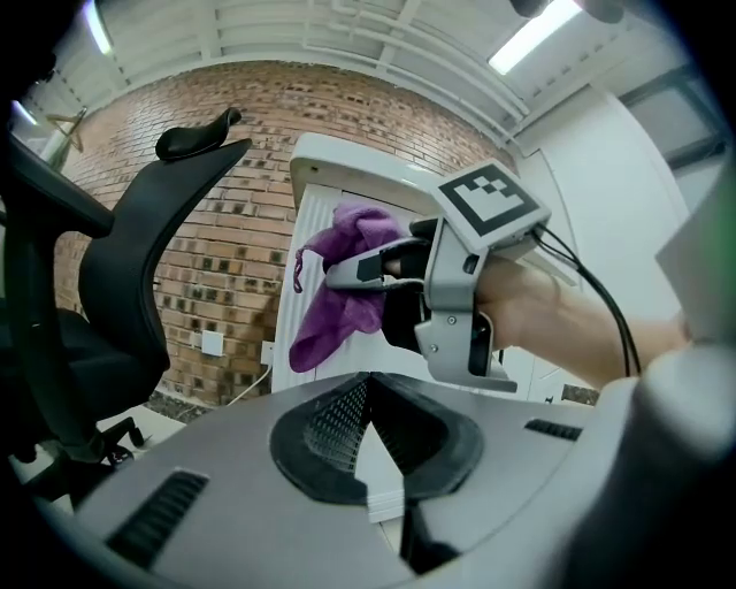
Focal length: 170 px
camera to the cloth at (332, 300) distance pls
0.171 metres
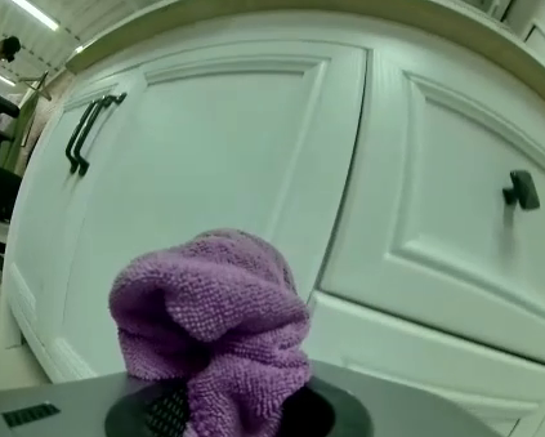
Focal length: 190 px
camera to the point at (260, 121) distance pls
0.148 metres
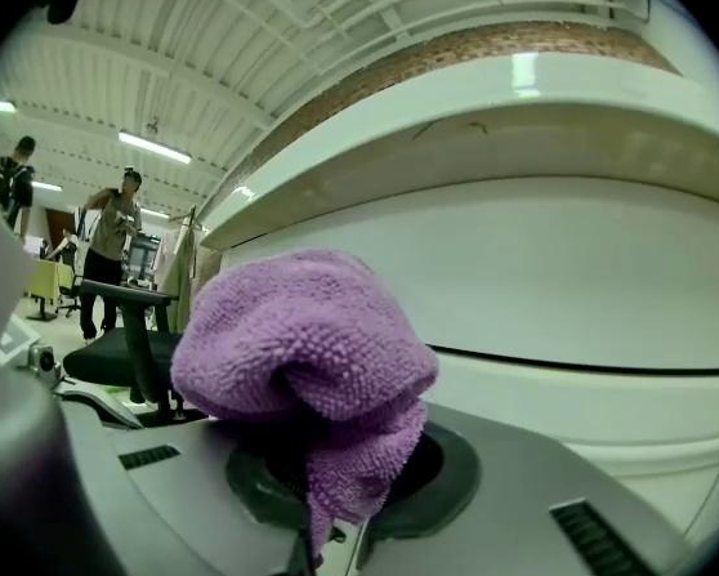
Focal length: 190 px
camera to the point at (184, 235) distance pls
1.610 metres
